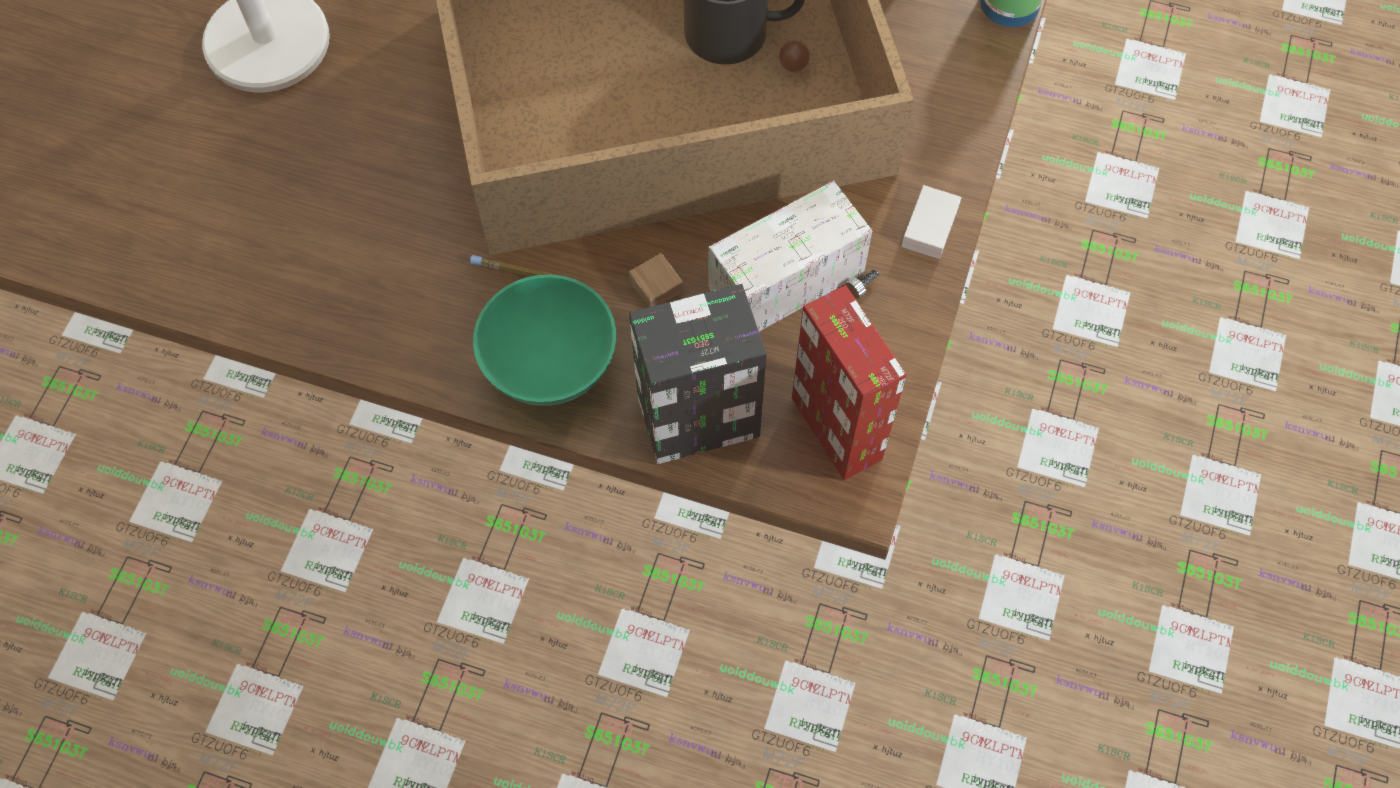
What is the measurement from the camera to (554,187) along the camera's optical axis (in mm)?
1303

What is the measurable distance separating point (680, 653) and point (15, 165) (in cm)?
106.9

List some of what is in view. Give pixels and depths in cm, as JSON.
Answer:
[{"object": "box", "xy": [793, 254], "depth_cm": 128.8}]

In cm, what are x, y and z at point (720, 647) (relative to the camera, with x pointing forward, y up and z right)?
(205.2, -35.6, 2.9)

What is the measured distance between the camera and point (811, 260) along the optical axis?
50.61 inches

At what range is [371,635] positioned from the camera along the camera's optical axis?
206.2 cm

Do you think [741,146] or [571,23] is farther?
[571,23]

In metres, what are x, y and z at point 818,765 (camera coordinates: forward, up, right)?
(1.983, -0.504, 0.161)

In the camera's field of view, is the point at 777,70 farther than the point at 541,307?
Yes

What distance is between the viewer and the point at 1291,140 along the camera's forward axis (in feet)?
7.891

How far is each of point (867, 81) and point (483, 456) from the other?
3.228 feet

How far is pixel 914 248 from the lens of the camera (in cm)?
137.5

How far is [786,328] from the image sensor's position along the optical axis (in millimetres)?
1346

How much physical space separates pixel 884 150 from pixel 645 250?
9.57 inches

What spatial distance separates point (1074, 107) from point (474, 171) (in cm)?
144.7

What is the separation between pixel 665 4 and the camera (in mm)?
1500

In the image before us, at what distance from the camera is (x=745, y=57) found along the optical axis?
1.466 m

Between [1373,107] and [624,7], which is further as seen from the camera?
[1373,107]
